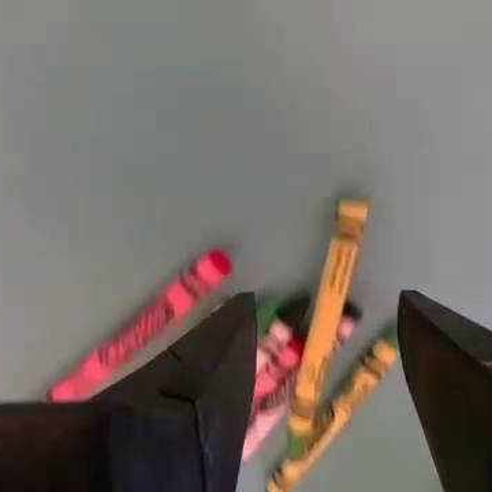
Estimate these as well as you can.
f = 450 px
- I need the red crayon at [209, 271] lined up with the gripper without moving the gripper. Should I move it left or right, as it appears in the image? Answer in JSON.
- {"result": "right"}
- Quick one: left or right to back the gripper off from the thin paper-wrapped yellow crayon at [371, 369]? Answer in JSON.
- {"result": "left"}
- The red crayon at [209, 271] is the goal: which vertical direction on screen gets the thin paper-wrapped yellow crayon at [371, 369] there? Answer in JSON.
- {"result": "up"}
